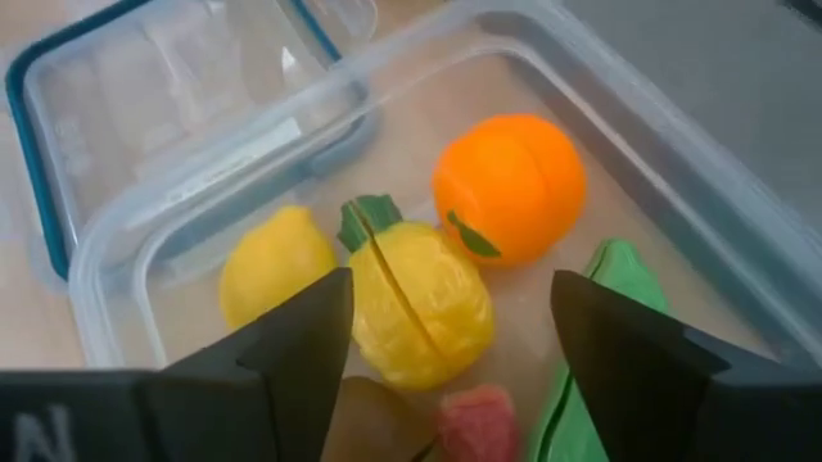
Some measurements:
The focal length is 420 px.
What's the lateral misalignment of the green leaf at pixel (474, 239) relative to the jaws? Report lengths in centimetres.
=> Right: 1.1 cm.
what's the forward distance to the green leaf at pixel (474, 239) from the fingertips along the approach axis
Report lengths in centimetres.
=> ~3.4 cm.
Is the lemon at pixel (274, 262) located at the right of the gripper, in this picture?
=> Nope.
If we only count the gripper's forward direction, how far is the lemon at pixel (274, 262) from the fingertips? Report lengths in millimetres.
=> ~32 mm.
